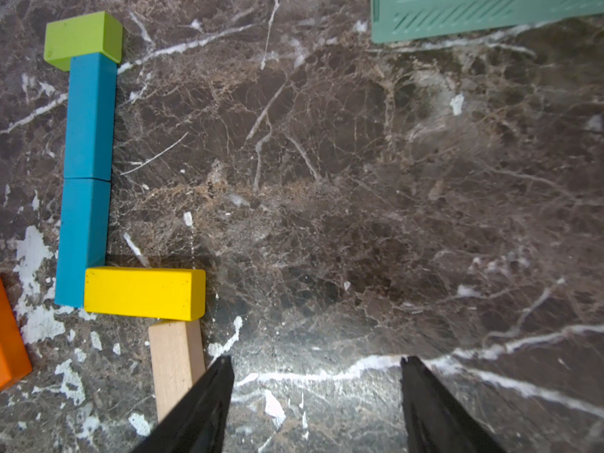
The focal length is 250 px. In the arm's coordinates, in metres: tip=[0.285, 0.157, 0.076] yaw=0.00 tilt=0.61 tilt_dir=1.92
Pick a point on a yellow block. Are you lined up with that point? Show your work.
Yellow block: at (127, 291)
Spot straight below the gripper: (340, 325)
Offset right in the picture ≈ -0.146 m
Offset up in the picture ≈ 0.016 m
Picture right, in the arm's axes = (cos(yaw), sin(yaw)) = (cos(0.00), sin(0.00)) = (1.000, 0.000)
Picture up, in the arm's axes = (-sin(yaw), cos(yaw)) = (0.000, 1.000)
Move = offset right × picture right + offset up × picture up = -0.146 × (1.000, 0.000) + 0.016 × (0.000, 1.000) = (-0.146, 0.016) m
New position = tip + move = (0.285, 0.157) + (-0.146, 0.016) = (0.139, 0.173) m
Length of the move = √((-0.146)² + 0.016²) = 0.147 m
Lined up (within 0.02 m)? 0.147 ≥ 0.02, so no
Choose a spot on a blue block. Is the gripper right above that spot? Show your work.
Blue block: at (92, 77)
Spot straight below the gripper: (340, 325)
Offset right in the picture ≈ -0.183 m
Offset up in the picture ≈ 0.162 m
Picture right, in the arm's axes = (cos(yaw), sin(yaw)) = (cos(0.00), sin(0.00)) = (1.000, 0.000)
Picture up, in the arm's axes = (-sin(yaw), cos(yaw)) = (0.000, 1.000)
Move = offset right × picture right + offset up × picture up = -0.183 × (1.000, 0.000) + 0.162 × (0.000, 1.000) = (-0.183, 0.162) m
New position = tip + move = (0.285, 0.157) + (-0.183, 0.162) = (0.102, 0.319) m
Length of the move = √((-0.183)² + 0.162²) = 0.244 m
Lined up (within 0.02 m)? 0.244 ≥ 0.02, so no
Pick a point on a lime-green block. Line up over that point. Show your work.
Lime-green block: at (90, 33)
Spot straight below the gripper: (340, 325)
Offset right in the picture ≈ -0.187 m
Offset up in the picture ≈ 0.195 m
Picture right, in the arm's axes = (cos(yaw), sin(yaw)) = (cos(0.00), sin(0.00)) = (1.000, 0.000)
Picture up, in the arm's axes = (-sin(yaw), cos(yaw)) = (0.000, 1.000)
Move = offset right × picture right + offset up × picture up = -0.187 × (1.000, 0.000) + 0.195 × (0.000, 1.000) = (-0.187, 0.195) m
New position = tip + move = (0.285, 0.157) + (-0.187, 0.195) = (0.098, 0.352) m
Length of the move = √((-0.187)² + 0.195²) = 0.270 m
Already lined up (within 0.02 m)? 0.270 ≥ 0.02, so no
